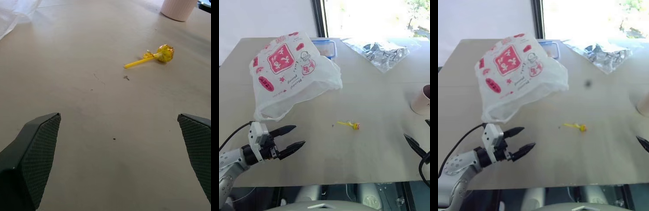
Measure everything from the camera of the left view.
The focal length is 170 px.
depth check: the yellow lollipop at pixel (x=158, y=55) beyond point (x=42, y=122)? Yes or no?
yes
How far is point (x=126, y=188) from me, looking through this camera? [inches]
4.2 inches
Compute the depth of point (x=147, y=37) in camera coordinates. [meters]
0.304 meters
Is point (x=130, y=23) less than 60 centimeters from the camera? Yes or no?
yes
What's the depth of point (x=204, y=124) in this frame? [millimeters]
79 millimeters
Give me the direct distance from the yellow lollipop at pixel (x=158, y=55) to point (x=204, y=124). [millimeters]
180 millimeters
